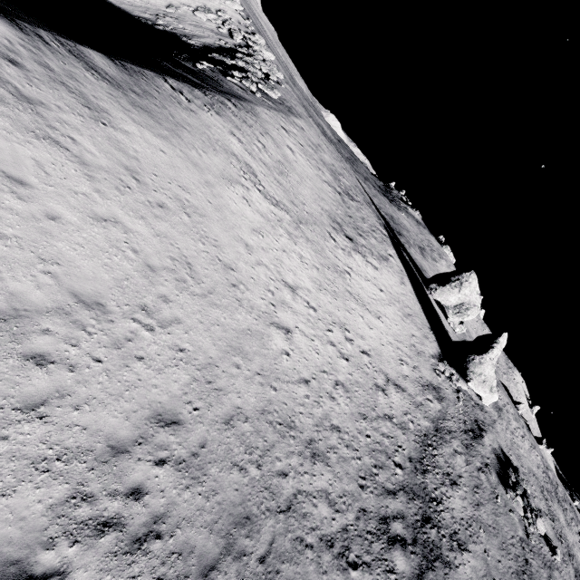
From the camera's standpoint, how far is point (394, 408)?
66.6ft

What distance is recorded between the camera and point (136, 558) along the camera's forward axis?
22.3 ft

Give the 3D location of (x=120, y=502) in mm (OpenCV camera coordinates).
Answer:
(-4116, 5175, 7062)

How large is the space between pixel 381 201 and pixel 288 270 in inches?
2225

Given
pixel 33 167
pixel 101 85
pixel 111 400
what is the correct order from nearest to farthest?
pixel 111 400 < pixel 33 167 < pixel 101 85

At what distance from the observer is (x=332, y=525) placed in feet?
39.7

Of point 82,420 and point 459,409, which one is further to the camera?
point 459,409

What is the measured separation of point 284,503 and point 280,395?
3991 millimetres

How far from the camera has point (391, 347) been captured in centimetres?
2441

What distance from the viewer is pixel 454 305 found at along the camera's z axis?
40531 mm

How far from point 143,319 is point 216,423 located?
438 cm

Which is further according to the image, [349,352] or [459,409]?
[459,409]

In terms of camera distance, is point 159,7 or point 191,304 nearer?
point 191,304

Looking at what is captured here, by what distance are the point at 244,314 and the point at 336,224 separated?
661 inches

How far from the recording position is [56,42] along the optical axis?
37.2 ft

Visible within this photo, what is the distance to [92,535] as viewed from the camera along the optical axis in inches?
252

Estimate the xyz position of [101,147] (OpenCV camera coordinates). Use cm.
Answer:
(-698, -530, 1077)

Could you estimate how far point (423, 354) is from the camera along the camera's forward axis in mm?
27953

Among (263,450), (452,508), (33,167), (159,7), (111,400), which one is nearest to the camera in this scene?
(111,400)

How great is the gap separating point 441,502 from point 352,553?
31.4 feet

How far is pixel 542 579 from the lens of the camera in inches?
805

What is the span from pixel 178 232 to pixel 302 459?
36.5ft

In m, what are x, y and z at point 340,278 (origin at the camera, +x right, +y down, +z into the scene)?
(4.02, -0.91, 23.20)
